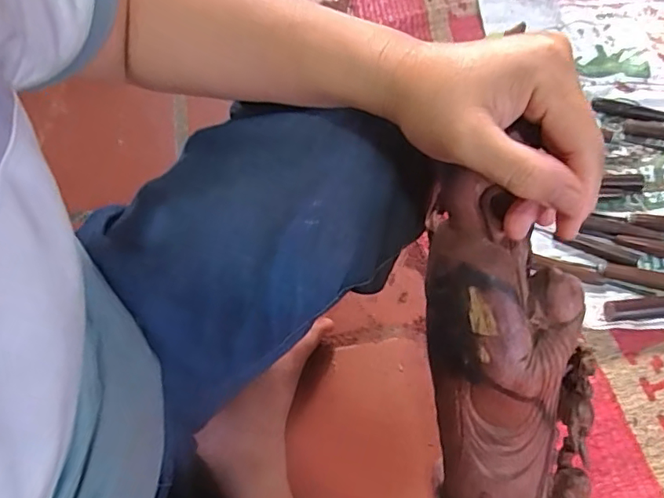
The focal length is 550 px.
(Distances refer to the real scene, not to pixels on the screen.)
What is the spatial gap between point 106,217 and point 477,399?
1.051 feet

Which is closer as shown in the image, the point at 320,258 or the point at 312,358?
the point at 320,258

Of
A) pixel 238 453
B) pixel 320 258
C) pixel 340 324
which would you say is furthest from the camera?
pixel 340 324

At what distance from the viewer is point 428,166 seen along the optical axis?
1.113ft

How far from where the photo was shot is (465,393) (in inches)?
12.28

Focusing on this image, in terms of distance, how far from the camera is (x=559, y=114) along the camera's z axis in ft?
0.762

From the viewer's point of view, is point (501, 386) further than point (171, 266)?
No

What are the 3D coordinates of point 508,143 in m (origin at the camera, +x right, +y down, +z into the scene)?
(0.076, -0.044, 0.233)

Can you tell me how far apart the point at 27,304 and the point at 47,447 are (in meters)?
0.069

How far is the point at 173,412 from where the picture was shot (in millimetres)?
442

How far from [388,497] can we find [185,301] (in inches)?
12.79

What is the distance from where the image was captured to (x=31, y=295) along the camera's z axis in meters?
0.262

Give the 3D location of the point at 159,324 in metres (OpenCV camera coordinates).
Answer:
(-0.120, 0.054, 0.392)

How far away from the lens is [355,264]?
36.9cm

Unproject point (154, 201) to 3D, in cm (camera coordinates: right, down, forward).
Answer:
(-12.3, -3.2, 39.6)

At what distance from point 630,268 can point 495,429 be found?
44.2 cm

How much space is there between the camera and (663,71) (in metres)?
0.816

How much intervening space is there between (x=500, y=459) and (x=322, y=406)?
31.6 centimetres

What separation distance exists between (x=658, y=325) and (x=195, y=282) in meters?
0.532

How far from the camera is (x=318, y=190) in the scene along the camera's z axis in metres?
0.346

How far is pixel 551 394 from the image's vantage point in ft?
1.001

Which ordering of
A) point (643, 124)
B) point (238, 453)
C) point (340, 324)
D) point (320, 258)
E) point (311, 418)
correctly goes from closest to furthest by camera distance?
point (320, 258) < point (238, 453) < point (311, 418) < point (340, 324) < point (643, 124)

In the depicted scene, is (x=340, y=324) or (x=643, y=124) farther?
(x=643, y=124)
